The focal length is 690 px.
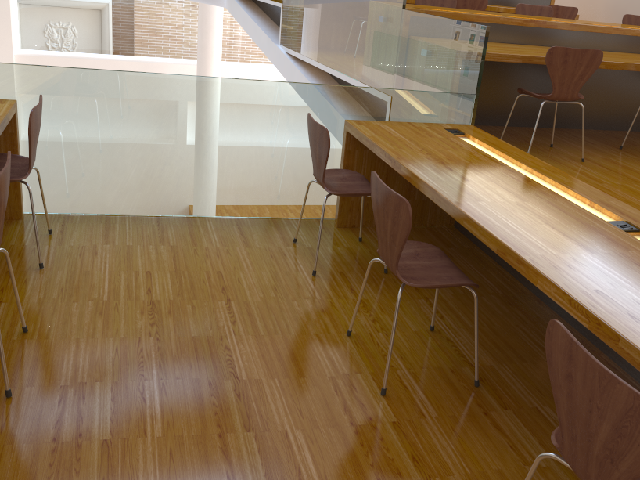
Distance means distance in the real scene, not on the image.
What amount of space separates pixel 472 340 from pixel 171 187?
6.03 feet

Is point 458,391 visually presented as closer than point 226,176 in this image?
Yes

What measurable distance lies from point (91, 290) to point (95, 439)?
988mm

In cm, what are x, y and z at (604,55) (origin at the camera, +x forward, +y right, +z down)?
(480, 201, -131)

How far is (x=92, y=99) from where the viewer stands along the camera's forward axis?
11.5 feet

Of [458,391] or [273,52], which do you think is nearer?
[458,391]

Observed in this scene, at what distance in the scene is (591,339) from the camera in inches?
113

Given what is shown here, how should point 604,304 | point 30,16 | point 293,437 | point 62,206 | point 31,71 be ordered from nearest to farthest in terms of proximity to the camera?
1. point 604,304
2. point 293,437
3. point 31,71
4. point 62,206
5. point 30,16

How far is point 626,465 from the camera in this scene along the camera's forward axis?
1.30 meters

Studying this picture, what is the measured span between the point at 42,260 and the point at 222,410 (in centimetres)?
139

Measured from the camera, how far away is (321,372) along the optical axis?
2.50 meters

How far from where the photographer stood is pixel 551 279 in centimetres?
192

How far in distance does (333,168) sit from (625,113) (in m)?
3.09

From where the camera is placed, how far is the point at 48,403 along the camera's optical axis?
7.25 feet

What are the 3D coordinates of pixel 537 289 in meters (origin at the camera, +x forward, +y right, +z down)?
(3.25, 1.03, 0.23)

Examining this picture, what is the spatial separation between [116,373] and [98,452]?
0.40 metres

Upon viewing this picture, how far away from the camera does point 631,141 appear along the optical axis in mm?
5078

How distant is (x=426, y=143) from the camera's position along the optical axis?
3350mm

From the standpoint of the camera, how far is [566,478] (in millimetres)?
2068

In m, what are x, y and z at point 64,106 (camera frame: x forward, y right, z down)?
(3.51, -1.28, -0.67)

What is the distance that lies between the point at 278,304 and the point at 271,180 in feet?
3.53

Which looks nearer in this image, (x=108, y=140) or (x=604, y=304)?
(x=604, y=304)

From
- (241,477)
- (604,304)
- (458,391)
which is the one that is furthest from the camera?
(458,391)
